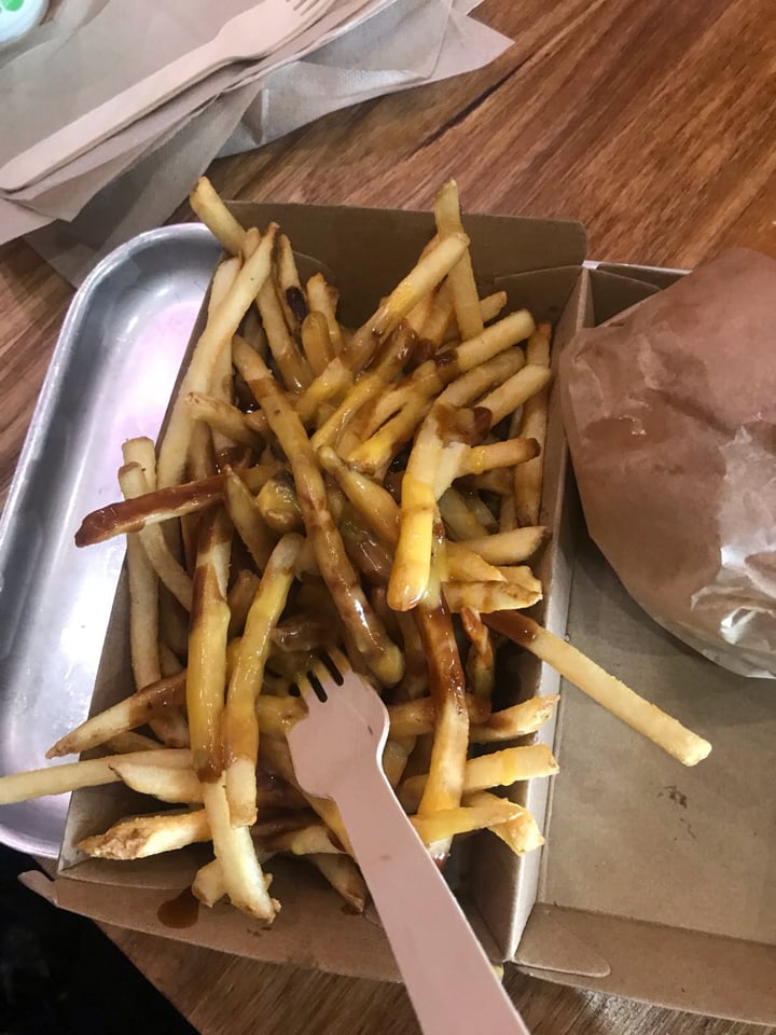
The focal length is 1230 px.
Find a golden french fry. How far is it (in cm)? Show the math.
Location: (322, 524)
Edges: (248, 349), (390, 682)
Size in pixels = √((390 - 248)² + (682 - 349)²) = 362 px
True size ≈ 8.5 cm
Depth = focal length × true size / size in pixels = 1230 × 8.5 / 362 = 28.9 cm
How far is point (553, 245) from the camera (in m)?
0.334
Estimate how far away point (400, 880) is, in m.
0.243
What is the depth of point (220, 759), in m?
0.277
